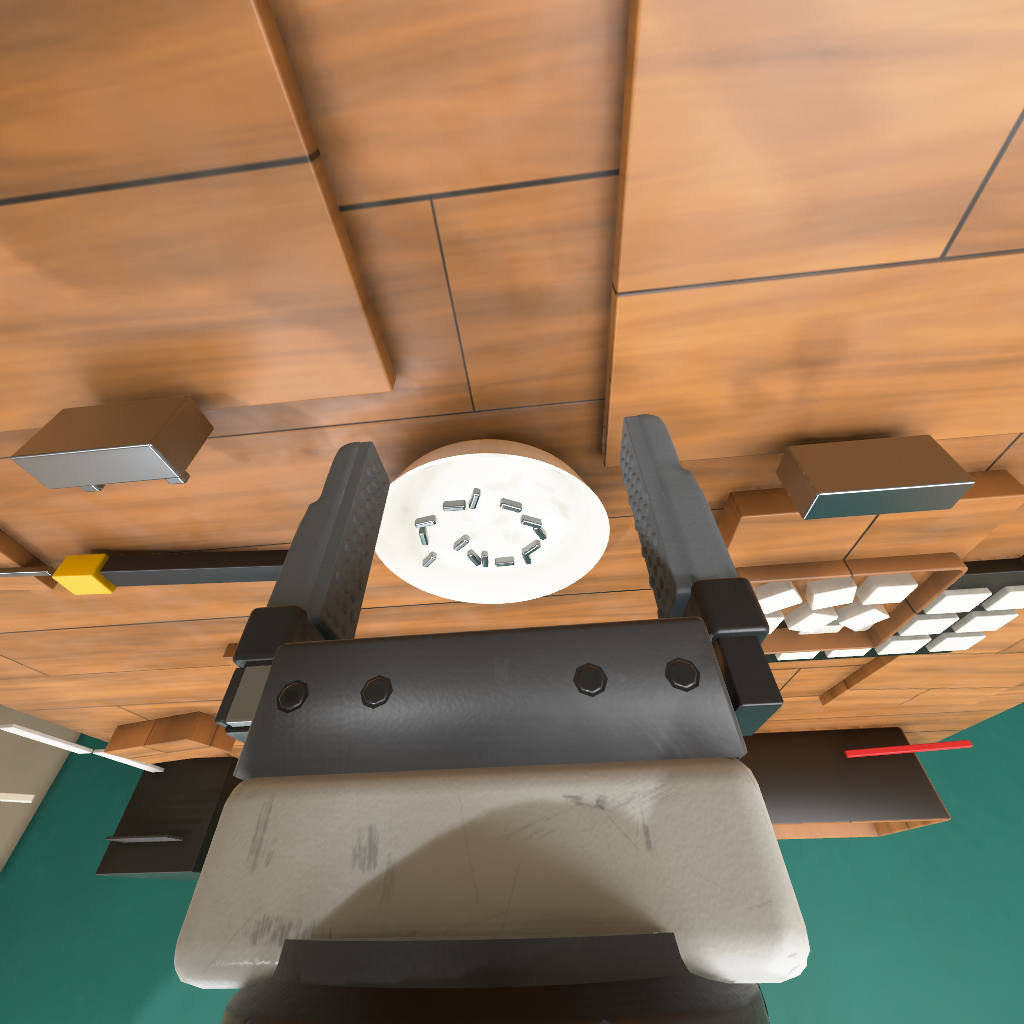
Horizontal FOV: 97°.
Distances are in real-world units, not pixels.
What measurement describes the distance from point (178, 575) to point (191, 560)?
0.066 ft

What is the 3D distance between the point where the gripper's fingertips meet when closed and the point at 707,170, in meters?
0.201

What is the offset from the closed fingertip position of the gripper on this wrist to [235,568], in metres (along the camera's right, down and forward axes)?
(-0.277, 0.075, 0.325)

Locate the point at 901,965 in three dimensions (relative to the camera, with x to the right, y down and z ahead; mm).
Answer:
(959, 1117, 1102)

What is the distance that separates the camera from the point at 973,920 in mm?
1139

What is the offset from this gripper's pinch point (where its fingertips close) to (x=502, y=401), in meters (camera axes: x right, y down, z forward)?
(-0.004, -0.066, 0.209)

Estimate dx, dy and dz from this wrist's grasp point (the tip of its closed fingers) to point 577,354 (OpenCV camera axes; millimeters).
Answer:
(49, -92, 181)

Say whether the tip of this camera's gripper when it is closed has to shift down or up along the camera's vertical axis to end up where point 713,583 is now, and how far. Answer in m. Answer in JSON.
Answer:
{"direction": "down", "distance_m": 0.031}

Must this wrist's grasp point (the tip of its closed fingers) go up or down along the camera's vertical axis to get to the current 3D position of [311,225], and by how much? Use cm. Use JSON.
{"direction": "up", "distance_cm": 13.2}

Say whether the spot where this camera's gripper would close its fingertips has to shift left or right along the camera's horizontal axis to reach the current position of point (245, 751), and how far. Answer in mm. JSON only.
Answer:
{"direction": "left", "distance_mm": 34}

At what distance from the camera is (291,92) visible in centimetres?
20.0

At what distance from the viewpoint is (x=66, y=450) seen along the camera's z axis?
26.2 cm

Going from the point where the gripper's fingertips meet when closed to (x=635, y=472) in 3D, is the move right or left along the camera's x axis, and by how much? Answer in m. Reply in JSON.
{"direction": "right", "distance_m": 0.034}

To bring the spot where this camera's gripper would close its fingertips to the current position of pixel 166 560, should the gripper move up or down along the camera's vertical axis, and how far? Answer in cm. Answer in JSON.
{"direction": "down", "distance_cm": 6.7}

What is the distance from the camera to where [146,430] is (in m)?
0.267

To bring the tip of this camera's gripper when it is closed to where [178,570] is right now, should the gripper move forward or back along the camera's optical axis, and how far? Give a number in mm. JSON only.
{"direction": "forward", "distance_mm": 322}

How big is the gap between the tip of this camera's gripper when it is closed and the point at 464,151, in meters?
0.193

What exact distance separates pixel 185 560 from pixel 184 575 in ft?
0.051

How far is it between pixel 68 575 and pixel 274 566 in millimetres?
192

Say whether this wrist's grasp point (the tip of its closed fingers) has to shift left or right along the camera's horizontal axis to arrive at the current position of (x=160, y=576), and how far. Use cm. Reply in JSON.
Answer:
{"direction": "left", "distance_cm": 35.5}
